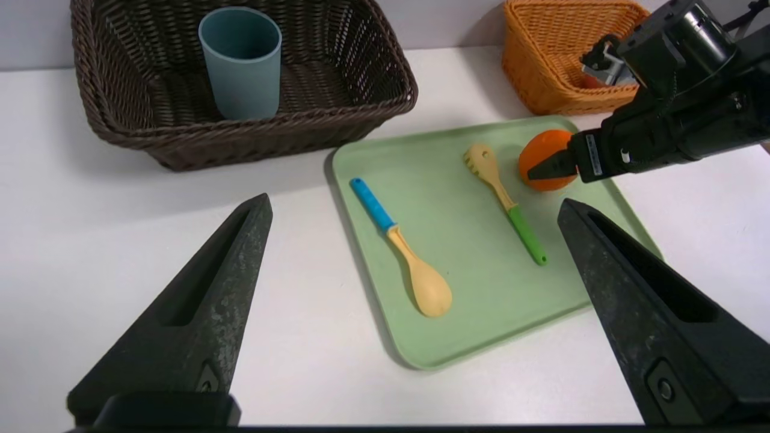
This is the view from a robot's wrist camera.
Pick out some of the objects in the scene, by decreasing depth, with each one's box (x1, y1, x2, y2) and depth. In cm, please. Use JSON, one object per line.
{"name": "orange wicker basket", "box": [503, 0, 648, 115], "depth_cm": 63.0}
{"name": "green tray", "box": [333, 116, 660, 369], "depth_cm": 45.9}
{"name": "dark brown wicker basket", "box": [70, 0, 417, 171], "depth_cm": 42.6}
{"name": "wooden spoon", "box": [351, 178, 452, 318], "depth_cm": 40.0}
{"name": "blue cup", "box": [199, 7, 282, 120], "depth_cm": 39.8}

